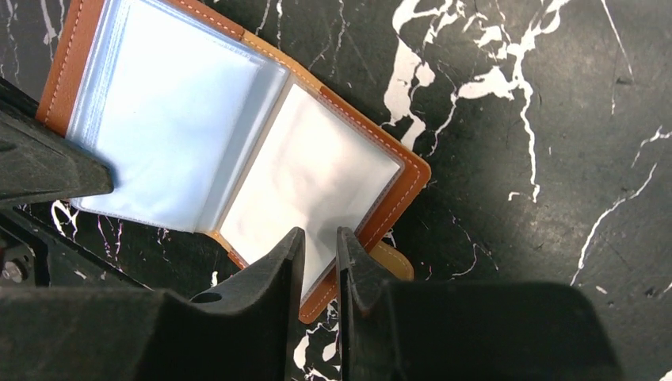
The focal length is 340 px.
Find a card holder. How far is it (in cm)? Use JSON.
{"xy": [243, 156], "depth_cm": 16.2}
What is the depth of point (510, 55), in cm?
12.1
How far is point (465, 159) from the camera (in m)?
0.136
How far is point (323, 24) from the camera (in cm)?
14.1
